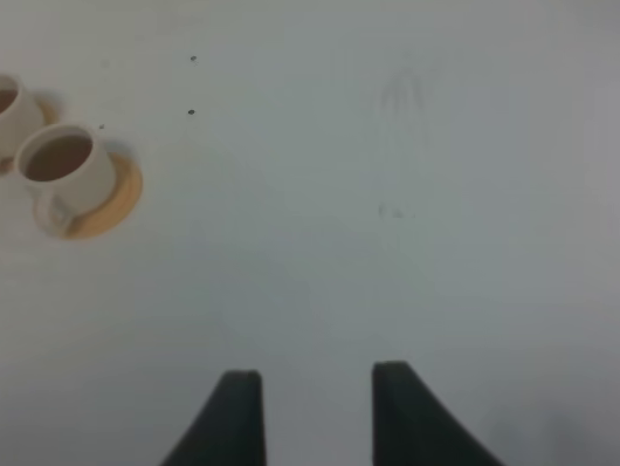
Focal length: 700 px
**Question:** what depth is the spot at x=528, y=434 at
**Answer:** 35.9 cm

**Question:** What's the camera depth reading for the spot at x=211, y=20?
**Answer:** 60.1 cm

**Question:** How far from the camera would you say the spot at x=101, y=63 is?
**Answer:** 58.5 cm

**Question:** please estimate depth for the spot at x=39, y=28
**Answer:** 62.7 cm

**Question:** Say which is more distant from the camera: the spot at x=242, y=40 or the spot at x=586, y=314.
**Answer:** the spot at x=242, y=40

**Question:** Please tell me the depth of the spot at x=363, y=120 as seen from the camera.
**Answer:** 50.6 cm

